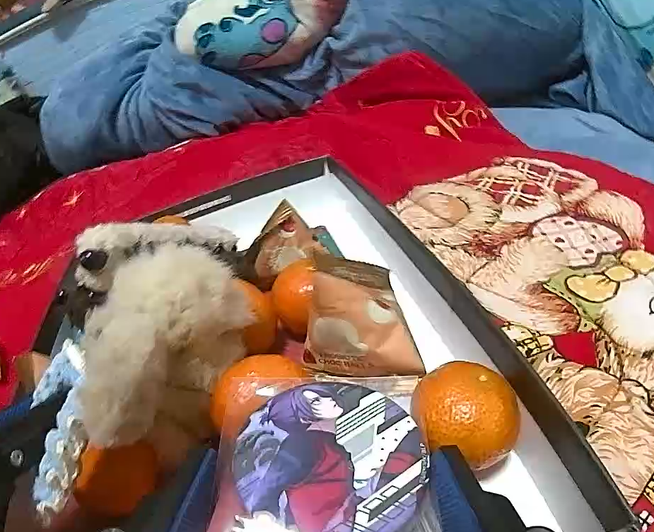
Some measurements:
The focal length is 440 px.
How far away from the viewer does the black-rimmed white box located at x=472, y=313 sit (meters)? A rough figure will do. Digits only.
0.16
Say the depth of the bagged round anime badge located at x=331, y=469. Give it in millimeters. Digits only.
105
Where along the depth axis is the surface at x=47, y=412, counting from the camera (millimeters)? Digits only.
126
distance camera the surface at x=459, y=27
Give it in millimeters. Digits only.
478
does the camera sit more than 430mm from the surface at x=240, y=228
No
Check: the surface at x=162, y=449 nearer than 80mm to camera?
No
